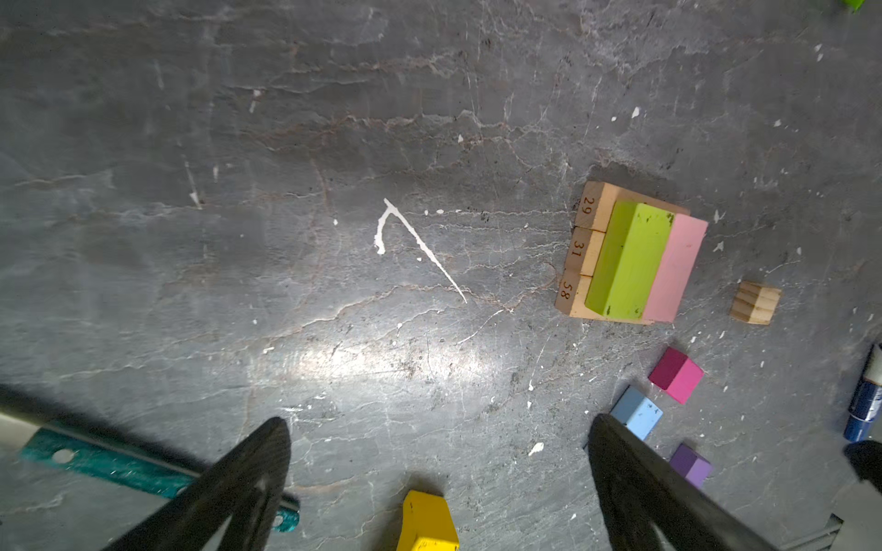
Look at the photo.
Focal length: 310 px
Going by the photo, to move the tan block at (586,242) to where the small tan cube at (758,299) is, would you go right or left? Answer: right
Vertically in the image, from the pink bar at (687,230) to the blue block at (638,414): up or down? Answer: down
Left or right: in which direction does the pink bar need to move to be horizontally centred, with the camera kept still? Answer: left
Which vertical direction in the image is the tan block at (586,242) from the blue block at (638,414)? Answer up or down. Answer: up
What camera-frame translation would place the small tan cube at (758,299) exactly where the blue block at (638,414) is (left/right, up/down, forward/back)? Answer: 106 mm to the left, then 77 mm down, then 17 mm back
